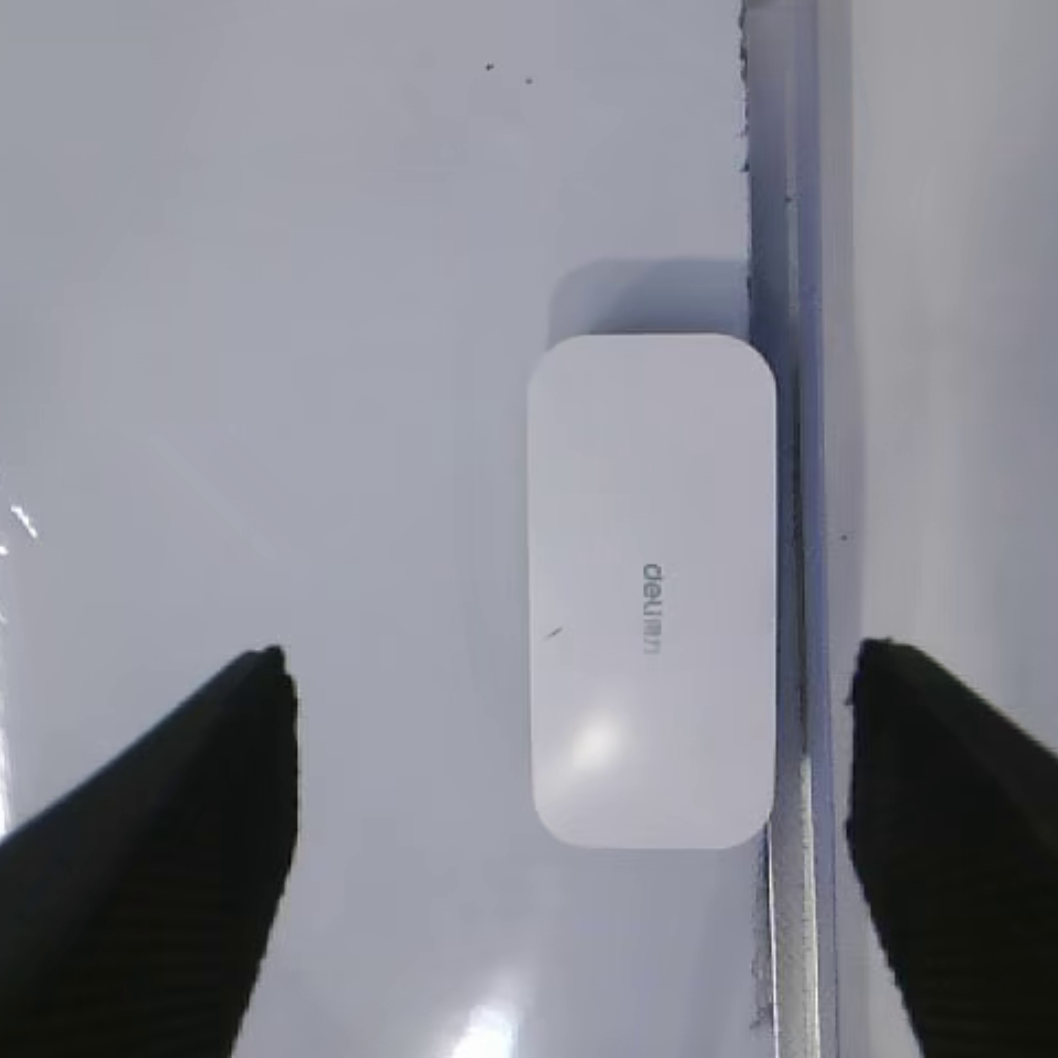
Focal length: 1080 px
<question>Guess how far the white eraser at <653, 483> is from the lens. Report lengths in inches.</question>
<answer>11.0 in.</answer>
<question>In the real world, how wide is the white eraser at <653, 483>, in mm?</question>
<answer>63 mm.</answer>
